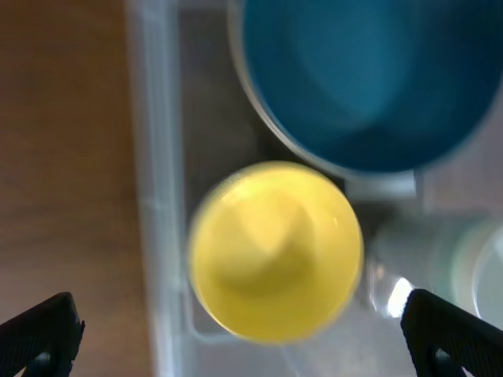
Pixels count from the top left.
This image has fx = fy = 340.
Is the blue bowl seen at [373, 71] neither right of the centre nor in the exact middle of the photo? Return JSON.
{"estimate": "no"}

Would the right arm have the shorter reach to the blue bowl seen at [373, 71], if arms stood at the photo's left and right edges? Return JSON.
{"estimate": "yes"}

